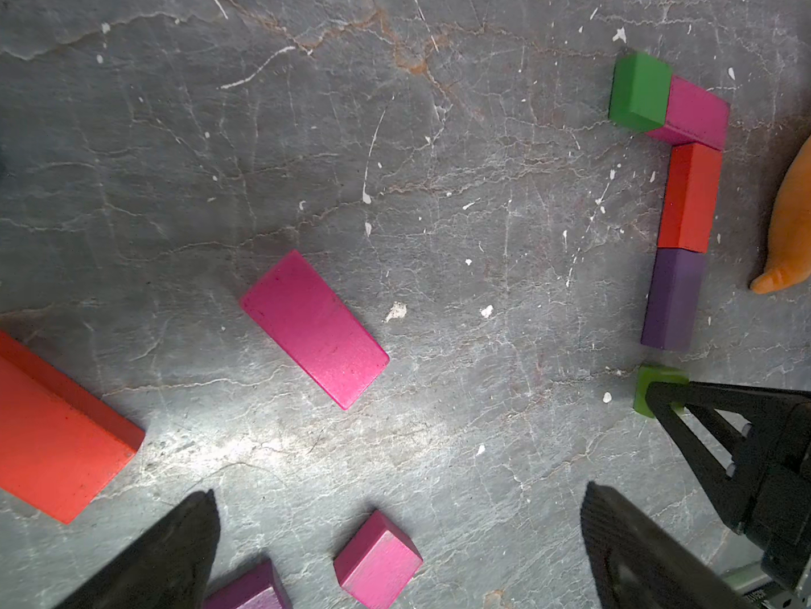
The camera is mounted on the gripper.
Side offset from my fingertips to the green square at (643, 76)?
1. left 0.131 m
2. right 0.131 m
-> 2
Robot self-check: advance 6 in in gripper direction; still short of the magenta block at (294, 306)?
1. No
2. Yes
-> 1
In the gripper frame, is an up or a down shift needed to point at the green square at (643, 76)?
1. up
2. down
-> 1
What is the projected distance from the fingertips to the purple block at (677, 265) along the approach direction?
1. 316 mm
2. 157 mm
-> 2
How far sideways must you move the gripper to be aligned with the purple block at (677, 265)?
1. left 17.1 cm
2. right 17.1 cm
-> 2
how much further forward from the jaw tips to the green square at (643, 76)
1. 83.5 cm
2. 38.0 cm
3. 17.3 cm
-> 3
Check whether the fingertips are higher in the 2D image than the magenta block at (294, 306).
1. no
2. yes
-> 1
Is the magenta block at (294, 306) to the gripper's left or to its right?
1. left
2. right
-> 1
